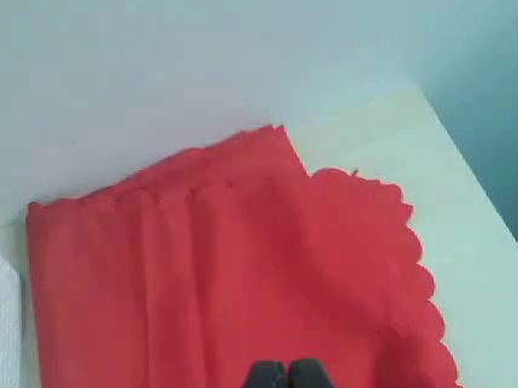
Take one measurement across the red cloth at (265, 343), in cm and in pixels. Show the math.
Real span ≈ 32.8 cm
Opposite edges: (40, 365), (443, 326)
Span in pixels = √((443 - 40)² + (365 - 326)²) = 405 px
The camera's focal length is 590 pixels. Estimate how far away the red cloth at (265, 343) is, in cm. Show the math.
Depth = focal length · real span / span in pixels = 590 · 32.8 / 405 = 47.8 cm
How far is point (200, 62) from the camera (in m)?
0.476
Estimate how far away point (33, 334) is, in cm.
52.5
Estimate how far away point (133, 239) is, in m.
0.535
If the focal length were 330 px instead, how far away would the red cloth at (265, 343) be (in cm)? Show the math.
Depth = focal length · real span / span in pixels = 330 · 32.8 / 405 = 26.7 cm
